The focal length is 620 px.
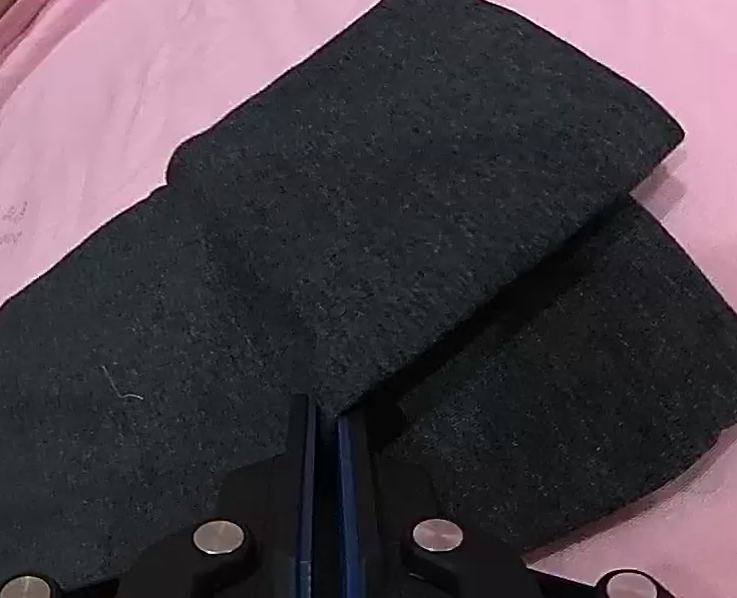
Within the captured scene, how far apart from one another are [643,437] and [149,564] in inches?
3.15

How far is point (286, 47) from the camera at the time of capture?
206mm

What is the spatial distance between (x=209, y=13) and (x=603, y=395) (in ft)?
0.807

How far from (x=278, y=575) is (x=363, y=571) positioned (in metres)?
0.011

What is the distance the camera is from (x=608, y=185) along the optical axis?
11.3 centimetres

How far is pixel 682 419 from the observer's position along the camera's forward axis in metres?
0.095

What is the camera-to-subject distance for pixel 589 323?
0.363 ft

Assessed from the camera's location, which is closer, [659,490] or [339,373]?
[659,490]

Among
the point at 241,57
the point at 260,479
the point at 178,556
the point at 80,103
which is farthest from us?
the point at 80,103

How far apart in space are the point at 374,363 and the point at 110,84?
0.244 metres

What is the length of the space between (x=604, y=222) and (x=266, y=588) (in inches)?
3.53

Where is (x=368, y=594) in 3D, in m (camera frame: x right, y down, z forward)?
(0.000, 0.039, 0.075)

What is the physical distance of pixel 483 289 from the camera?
11.5cm

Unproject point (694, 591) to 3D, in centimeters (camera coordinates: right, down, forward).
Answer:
(5.2, 4.7, 8.1)

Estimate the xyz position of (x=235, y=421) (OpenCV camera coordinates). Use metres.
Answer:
(-0.031, 0.029, 0.140)

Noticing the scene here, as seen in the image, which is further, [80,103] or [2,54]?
[2,54]

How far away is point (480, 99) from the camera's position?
137 millimetres

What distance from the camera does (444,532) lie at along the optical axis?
0.082m

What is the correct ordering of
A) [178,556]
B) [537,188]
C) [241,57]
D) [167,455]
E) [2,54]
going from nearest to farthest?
1. [178,556]
2. [537,188]
3. [167,455]
4. [241,57]
5. [2,54]

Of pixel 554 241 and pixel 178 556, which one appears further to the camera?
pixel 554 241

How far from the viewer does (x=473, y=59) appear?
0.145 meters

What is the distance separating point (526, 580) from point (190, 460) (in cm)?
9.3

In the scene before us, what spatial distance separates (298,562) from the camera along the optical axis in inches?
3.16
